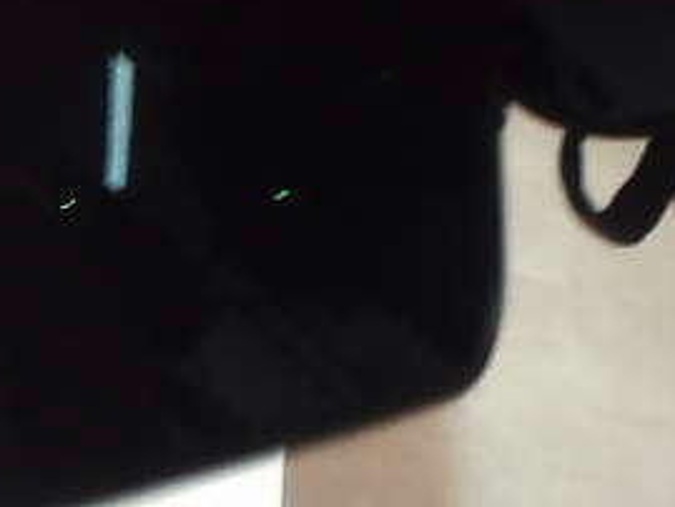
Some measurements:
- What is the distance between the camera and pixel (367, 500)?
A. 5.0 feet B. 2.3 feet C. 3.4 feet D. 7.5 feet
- A
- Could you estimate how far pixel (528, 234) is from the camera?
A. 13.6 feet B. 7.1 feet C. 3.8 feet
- B
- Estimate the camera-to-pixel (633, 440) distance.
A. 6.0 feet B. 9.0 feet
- A
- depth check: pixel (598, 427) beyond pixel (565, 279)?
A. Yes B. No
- B
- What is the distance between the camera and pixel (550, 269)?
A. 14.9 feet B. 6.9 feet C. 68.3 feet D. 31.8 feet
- B
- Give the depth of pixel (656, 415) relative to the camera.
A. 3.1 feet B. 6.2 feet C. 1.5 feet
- B
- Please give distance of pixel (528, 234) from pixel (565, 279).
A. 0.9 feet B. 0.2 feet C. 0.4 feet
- C
